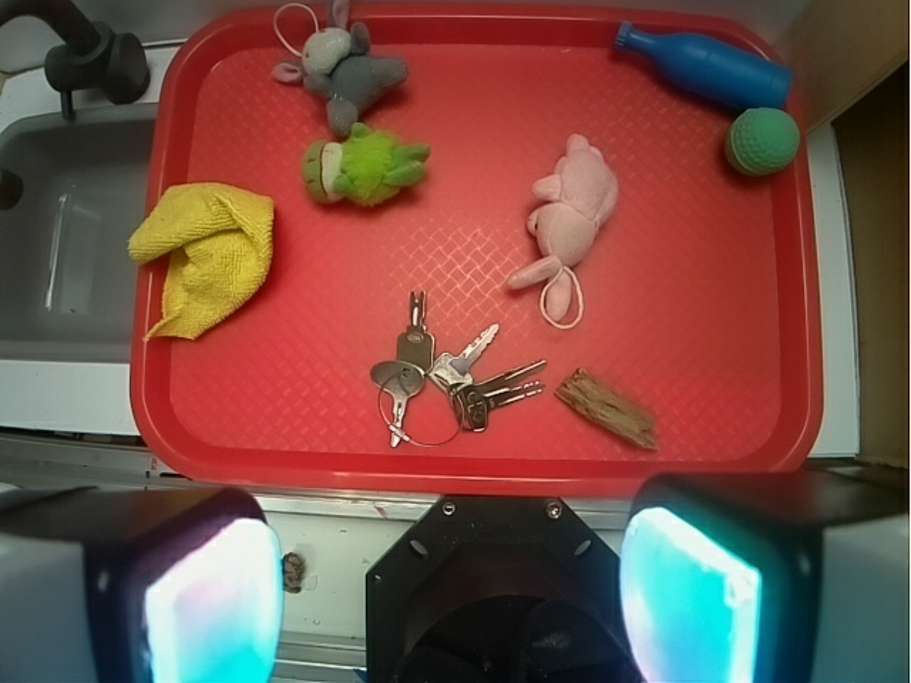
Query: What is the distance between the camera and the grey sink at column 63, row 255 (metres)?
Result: 0.315
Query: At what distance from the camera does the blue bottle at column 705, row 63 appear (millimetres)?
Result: 274
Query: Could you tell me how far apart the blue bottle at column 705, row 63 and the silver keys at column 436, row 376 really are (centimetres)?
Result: 25.7
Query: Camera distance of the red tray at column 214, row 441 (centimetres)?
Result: 29.5
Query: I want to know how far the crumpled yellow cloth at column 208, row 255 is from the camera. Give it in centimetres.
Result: 27.7
